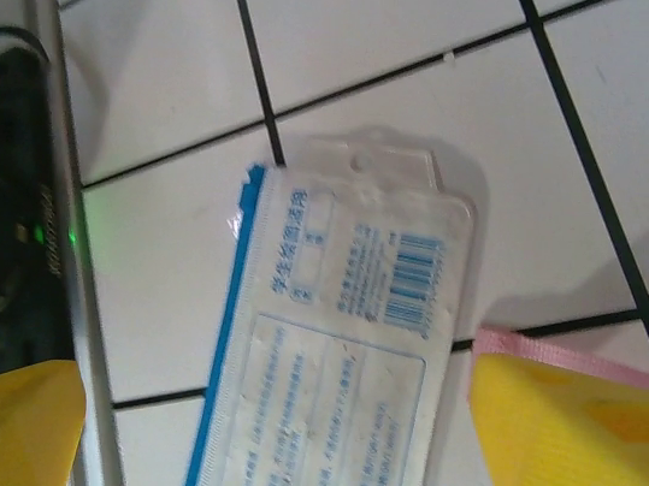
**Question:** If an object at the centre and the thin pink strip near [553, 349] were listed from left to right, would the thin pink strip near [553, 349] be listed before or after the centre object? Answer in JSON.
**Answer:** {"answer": "after"}

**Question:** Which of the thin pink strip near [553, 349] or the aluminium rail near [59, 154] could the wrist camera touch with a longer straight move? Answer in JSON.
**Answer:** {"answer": "the aluminium rail"}

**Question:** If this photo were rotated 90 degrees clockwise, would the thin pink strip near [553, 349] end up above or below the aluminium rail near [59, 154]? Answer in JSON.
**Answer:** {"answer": "below"}

